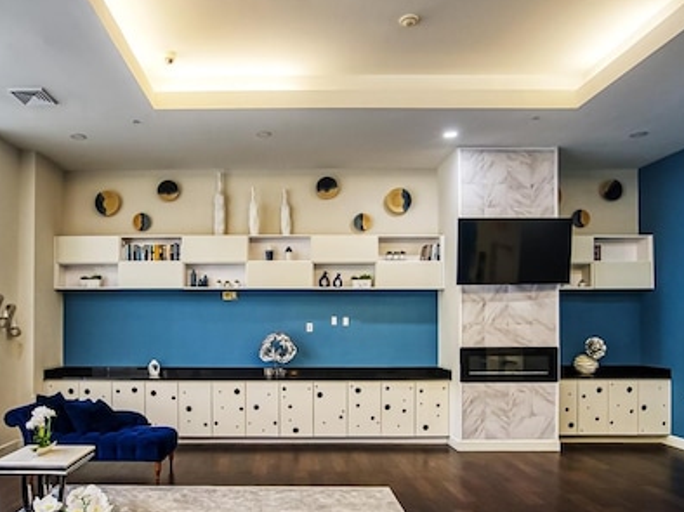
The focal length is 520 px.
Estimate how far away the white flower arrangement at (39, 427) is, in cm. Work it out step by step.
Edges: (42, 405), (38, 448)
Real size ~ 31.7 cm
Size in pixels = sqrt((42 - 38)**2 + (448 - 405)**2) = 43 px
Distance = focal length * real size / size in pixels = 520 * 31.7 / 43 = 383.3 cm
